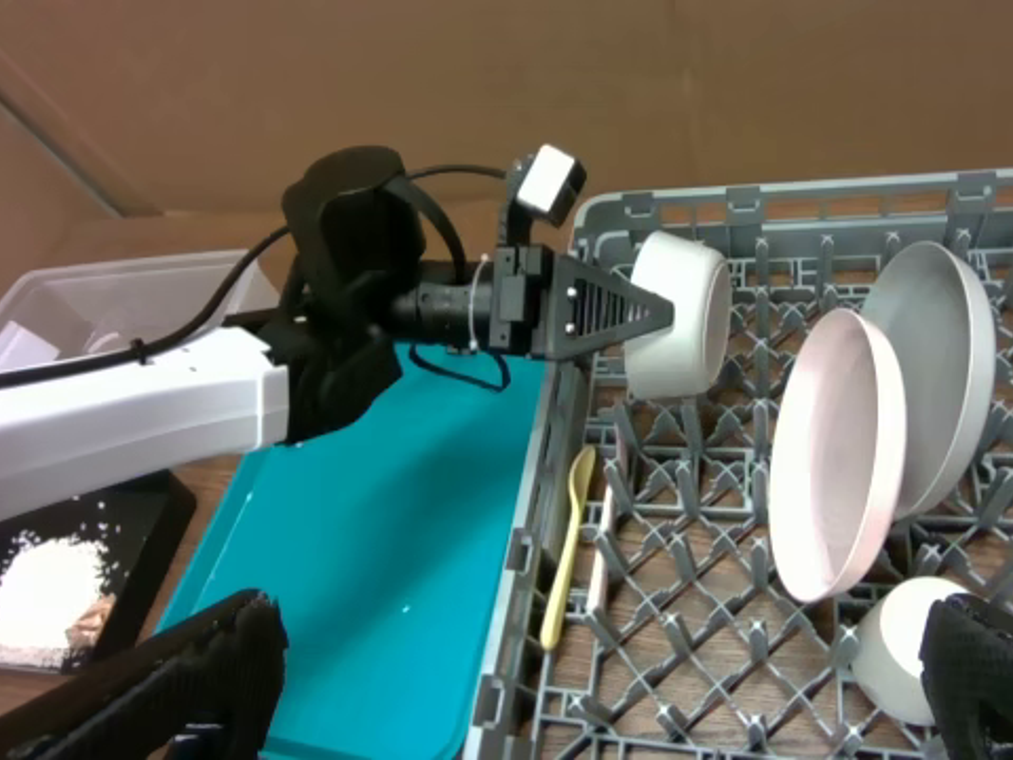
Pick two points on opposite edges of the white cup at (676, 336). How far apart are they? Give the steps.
Real size ~ 10.5 cm
Opposite edges: (672, 396), (685, 241)
Apparent size = sqrt((685 - 672)**2 + (396 - 241)**2) = 156 px
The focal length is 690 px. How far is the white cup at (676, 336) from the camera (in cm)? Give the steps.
Depth = focal length * real size / apparent size = 690 * 10.5 / 156 = 46.4 cm
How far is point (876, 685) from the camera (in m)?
0.396
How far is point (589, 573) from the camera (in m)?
0.529
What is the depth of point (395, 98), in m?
0.735
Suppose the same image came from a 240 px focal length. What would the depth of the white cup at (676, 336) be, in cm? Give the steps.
Depth = focal length * real size / apparent size = 240 * 10.5 / 156 = 16.2 cm
